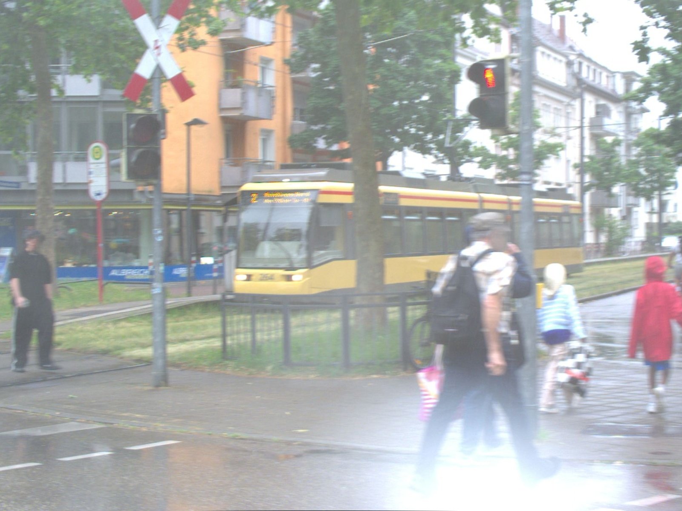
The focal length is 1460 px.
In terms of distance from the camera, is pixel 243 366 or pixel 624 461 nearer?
pixel 624 461

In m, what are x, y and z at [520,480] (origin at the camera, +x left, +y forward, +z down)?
(-1.13, 9.22, 1.41)

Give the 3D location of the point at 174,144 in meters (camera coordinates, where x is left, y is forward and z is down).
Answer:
(5.49, 47.97, -3.63)

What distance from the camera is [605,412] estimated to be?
13.4 meters

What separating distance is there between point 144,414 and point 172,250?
3362cm

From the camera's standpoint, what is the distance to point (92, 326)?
27.6 metres

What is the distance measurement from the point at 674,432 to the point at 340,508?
4.85 meters

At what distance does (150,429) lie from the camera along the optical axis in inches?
505

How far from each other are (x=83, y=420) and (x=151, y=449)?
2.45 m

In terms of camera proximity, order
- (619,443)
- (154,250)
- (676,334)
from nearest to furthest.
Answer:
(619,443)
(676,334)
(154,250)

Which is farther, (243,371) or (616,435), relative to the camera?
(243,371)

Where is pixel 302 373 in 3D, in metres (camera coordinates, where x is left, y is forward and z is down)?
(0.46, 17.55, 1.41)

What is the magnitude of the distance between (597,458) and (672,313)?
2.65m

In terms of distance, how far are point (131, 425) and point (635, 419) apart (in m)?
4.52

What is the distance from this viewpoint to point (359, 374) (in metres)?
17.3

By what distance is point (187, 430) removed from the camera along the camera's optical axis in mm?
12690

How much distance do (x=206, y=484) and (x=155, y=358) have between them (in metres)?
11.0

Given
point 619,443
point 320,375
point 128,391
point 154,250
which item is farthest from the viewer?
point 154,250

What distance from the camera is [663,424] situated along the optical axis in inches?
500

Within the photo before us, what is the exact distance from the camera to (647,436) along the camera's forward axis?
12.0 metres

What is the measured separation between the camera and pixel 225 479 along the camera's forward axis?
32.1ft

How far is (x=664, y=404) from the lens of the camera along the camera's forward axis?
13.0 metres

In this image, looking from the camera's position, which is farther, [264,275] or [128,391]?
[264,275]
